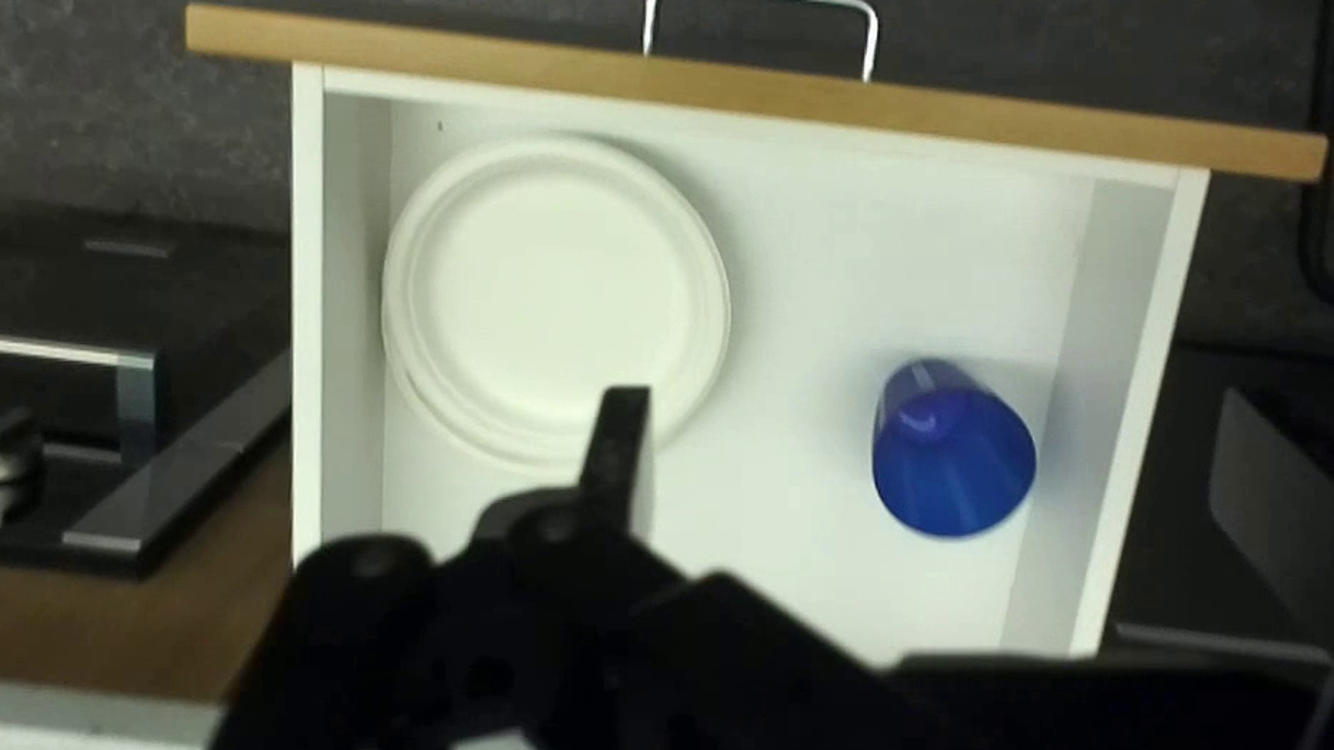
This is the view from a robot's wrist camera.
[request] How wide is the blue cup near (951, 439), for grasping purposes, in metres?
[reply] ~0.08 m
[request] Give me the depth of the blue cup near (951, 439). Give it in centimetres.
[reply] ~49 cm
